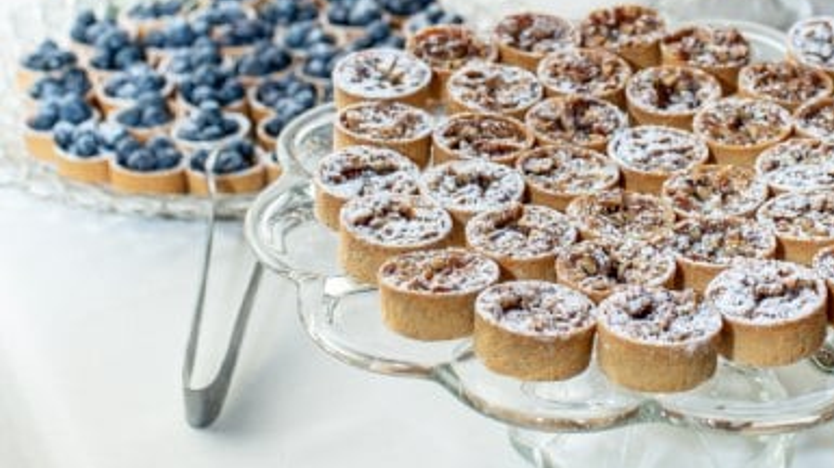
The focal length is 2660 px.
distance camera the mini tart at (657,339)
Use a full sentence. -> Relative to the camera, the mini tart at (657,339) sits at a depth of 95.2 cm.
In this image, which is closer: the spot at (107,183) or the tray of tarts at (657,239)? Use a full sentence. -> Of the spot at (107,183) and the tray of tarts at (657,239), the one in front from the camera's view is the tray of tarts at (657,239).
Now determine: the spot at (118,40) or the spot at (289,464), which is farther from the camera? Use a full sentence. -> When the spot at (118,40) and the spot at (289,464) are compared by camera distance, the farther is the spot at (118,40).
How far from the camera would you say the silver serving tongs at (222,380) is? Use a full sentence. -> The scene depth at the silver serving tongs at (222,380) is 108.7 cm.
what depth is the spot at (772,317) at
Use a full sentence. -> In camera coordinates, the spot at (772,317) has a depth of 96.5 cm.
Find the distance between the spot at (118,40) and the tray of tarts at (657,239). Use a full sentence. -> The estimated distance from the tray of tarts at (657,239) to the spot at (118,40) is 40.6 cm.
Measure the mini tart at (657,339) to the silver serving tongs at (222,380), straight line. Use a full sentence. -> A straight line from the mini tart at (657,339) to the silver serving tongs at (222,380) would be 22.3 cm long.
